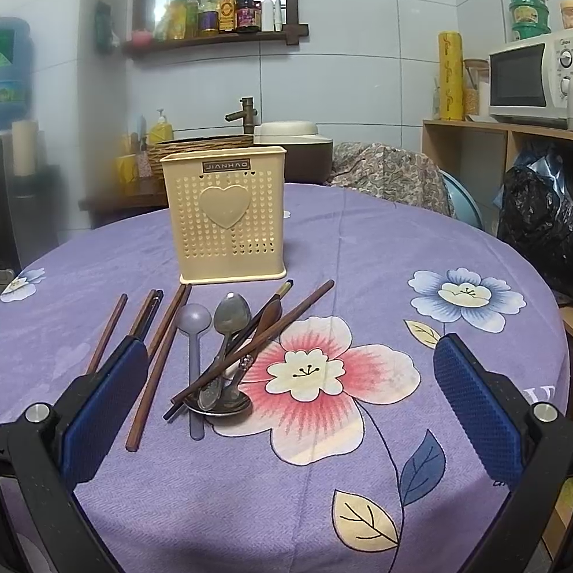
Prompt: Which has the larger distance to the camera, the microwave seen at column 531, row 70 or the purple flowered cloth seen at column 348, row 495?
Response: The microwave.

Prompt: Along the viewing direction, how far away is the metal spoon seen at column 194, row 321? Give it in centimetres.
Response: 32.8 cm.

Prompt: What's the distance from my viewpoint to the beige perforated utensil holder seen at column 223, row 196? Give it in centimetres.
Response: 39.4 cm.

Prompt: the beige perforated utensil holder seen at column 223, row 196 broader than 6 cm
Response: Yep.

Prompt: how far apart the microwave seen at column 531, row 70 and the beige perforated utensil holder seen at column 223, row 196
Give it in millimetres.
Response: 952 mm.

